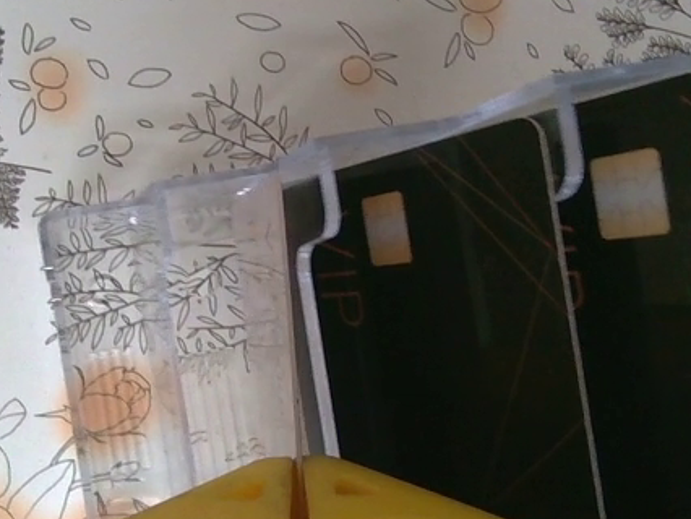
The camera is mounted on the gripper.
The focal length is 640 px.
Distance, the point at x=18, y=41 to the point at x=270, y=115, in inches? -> 2.6 inches
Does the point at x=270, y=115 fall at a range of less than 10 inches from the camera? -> yep
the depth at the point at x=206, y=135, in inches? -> 6.3 inches
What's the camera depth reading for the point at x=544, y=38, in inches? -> 7.2 inches
